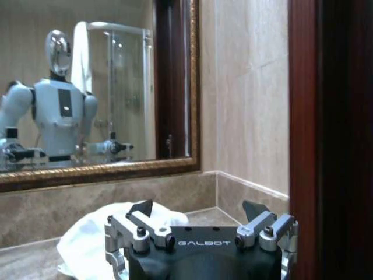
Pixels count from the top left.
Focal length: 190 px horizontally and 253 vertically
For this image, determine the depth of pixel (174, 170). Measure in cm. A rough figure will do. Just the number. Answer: 73
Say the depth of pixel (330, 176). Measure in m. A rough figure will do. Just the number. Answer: 0.41
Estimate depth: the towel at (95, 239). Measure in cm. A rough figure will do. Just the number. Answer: 42
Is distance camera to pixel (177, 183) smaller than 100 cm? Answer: yes
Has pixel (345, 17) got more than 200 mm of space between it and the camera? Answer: yes
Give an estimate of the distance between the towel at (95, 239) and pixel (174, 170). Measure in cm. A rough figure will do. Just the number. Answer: 35
